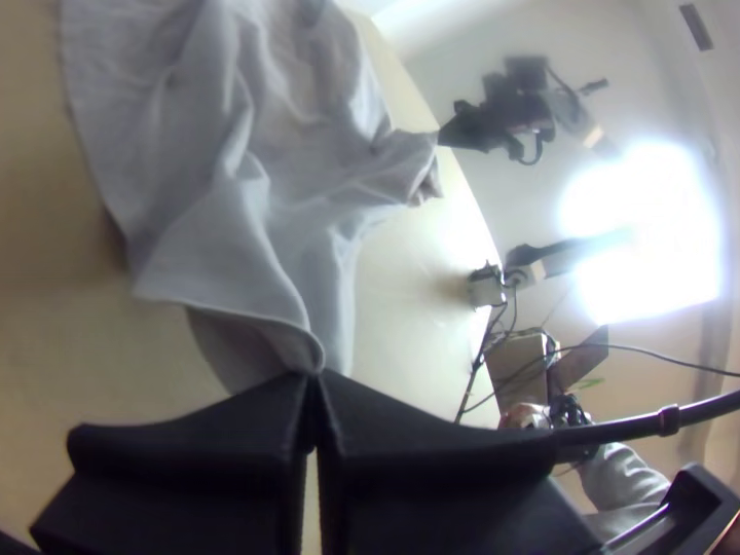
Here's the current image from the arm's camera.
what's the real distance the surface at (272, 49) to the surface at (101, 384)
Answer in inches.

About 16.5 inches.

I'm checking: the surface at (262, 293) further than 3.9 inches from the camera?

Yes.

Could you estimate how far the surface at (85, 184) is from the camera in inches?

About 7.2 inches.

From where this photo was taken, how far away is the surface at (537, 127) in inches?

About 17.9 inches.

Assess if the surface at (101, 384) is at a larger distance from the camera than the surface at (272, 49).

No.

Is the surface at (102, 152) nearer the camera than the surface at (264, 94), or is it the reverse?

The surface at (102, 152).

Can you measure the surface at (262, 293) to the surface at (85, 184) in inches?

About 7.1 inches.

